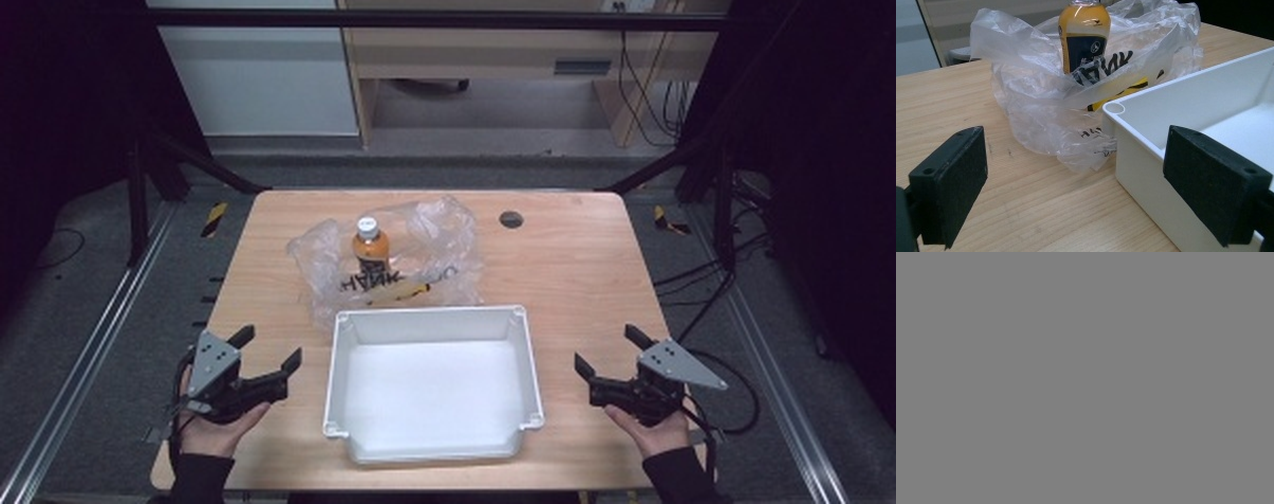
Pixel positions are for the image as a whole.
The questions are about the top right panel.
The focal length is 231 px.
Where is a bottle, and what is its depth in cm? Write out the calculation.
Position in the image: (1083, 35)
Opposite edges: (1060, 35), (1108, 35)
Size in the image = 1108 - 1060 = 48 px
Actual size ≈ 5.3 cm
Depth = focal length * actual size / size in the image = 231 * 5.3 / 48 = 25.5 cm
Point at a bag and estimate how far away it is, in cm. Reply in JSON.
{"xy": [1039, 98], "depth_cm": 21.6}
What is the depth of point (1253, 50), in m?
0.48
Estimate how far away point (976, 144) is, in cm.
8.6
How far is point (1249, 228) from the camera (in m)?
0.07
